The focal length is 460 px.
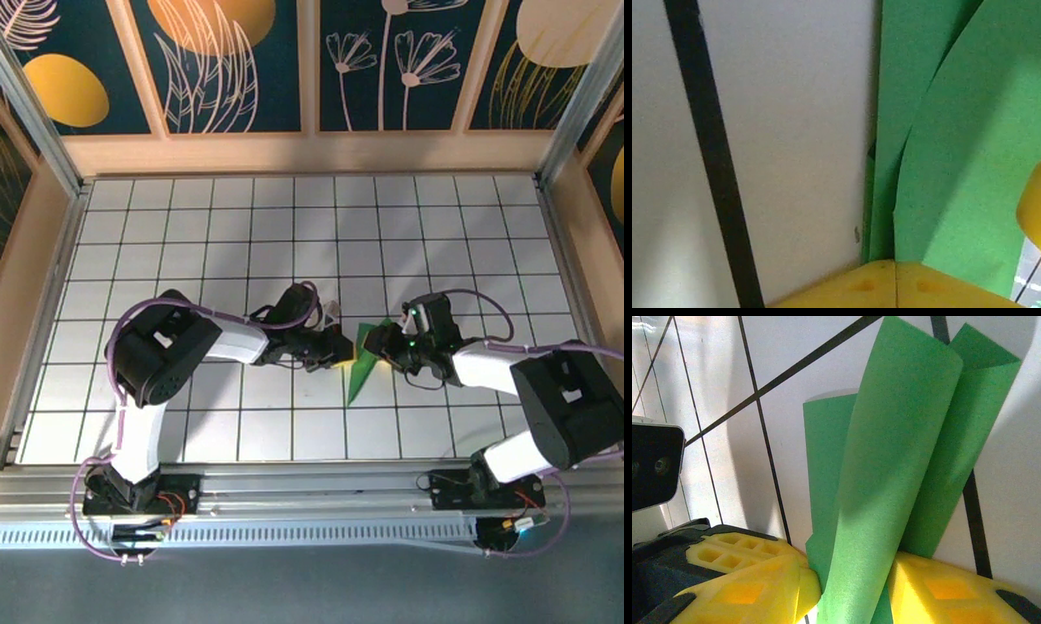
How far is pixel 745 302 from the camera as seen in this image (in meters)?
0.073

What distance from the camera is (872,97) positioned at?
0.082m

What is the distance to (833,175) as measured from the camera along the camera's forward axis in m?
0.080

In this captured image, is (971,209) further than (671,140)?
Yes

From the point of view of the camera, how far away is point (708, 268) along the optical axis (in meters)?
0.065

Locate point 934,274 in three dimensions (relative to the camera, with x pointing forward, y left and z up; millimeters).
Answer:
(84, -18, -22)

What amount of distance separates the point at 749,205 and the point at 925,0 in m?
0.047

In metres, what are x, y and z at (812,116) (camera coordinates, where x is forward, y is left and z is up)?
(0.072, 0.004, 0.006)

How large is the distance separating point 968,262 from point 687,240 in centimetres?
7.3

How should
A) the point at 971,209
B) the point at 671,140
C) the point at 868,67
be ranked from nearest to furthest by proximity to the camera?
the point at 671,140 → the point at 868,67 → the point at 971,209

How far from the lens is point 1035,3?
94mm

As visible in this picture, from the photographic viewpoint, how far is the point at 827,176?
79 millimetres

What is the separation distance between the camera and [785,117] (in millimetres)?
68

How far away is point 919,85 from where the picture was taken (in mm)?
87

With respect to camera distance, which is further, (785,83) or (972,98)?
(972,98)

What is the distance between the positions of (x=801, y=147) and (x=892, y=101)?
21mm

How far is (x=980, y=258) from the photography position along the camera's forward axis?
11.4 cm

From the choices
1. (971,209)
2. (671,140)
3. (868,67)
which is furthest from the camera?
(971,209)

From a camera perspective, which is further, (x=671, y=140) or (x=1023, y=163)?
(x=1023, y=163)

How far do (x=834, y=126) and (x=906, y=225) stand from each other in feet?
0.099

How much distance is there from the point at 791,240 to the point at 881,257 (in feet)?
0.088

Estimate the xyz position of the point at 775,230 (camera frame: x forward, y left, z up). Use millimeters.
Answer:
(73, 9, -12)

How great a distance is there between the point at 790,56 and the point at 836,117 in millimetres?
15
